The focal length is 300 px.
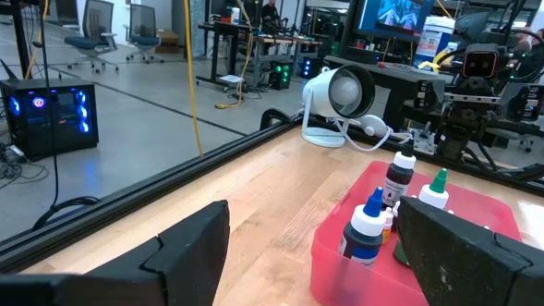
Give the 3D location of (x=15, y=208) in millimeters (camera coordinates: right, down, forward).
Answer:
(-1258, 272, 1500)

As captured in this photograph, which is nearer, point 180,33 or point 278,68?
point 278,68

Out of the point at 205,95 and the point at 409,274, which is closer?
the point at 409,274

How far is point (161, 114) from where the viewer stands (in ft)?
10.165

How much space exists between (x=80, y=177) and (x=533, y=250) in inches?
84.43

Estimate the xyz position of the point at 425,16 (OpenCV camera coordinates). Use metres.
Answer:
(0.681, -0.607, 1.295)

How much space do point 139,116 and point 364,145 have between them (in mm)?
2721

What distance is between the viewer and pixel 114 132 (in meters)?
2.520

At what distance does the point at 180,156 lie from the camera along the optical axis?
7.472ft

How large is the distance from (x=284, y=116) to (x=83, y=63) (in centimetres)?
445.9

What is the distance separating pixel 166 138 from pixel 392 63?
6.414ft

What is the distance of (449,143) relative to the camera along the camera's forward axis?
65.5 cm

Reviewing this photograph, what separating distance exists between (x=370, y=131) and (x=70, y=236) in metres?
0.612

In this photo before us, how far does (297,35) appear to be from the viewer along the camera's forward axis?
4.137 metres

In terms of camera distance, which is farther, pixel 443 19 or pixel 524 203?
pixel 443 19

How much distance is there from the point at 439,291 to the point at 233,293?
23.1cm

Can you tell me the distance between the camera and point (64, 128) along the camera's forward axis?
209.4 cm

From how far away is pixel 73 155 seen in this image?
2069mm

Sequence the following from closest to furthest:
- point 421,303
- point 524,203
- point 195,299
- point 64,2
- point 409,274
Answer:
1. point 195,299
2. point 421,303
3. point 409,274
4. point 524,203
5. point 64,2

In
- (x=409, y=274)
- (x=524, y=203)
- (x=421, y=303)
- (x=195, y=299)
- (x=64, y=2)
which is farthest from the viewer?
(x=64, y=2)

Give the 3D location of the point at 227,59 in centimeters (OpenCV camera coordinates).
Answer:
(-65.5, -138.5, 447.2)

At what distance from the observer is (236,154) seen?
548 millimetres

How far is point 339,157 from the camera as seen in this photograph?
0.621 metres
